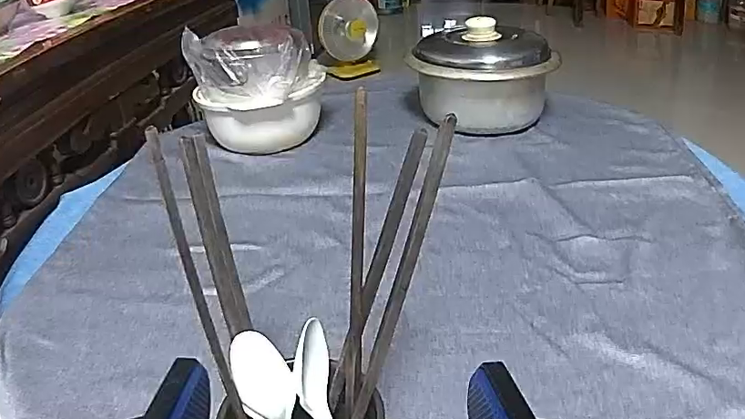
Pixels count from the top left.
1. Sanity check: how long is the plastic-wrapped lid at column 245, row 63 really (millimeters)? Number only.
159
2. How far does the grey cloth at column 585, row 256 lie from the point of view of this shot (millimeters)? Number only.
490
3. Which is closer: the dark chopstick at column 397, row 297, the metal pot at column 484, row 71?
dark chopstick
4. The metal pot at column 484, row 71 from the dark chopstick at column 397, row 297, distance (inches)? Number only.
19.6
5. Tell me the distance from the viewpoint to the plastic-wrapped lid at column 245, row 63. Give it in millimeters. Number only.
678
